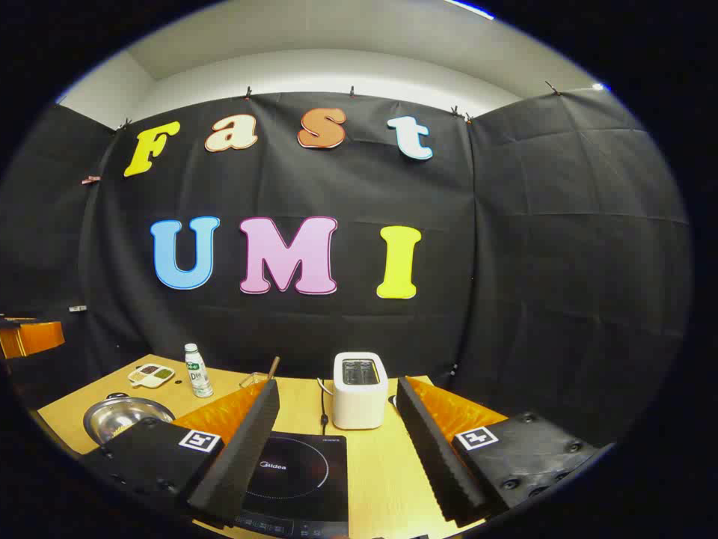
Tell which is farther away: the point at column 348, row 164 or the white boxy toaster at column 360, row 389.
point at column 348, row 164
More than 200 cm between the camera and the point at column 187, row 166? (Y/N)
N
Estimate the distance between the camera and the point at column 513, row 336. Measure in centimetres. Round it.
78
Is the point at column 340, row 150 or the point at column 458, row 409 the nearer one?
point at column 458, row 409
Tell me how far into the scene the point at column 367, row 266 sits, measured from the camera. Measure in centimetres. Round it.
95
What's the camera's distance to the point at column 208, row 180 (centimetres)? Round it.
80
Distance between the point at column 513, row 336 and the white boxy toaster at column 360, row 389 please
Measure in centimetres. Round it.
69
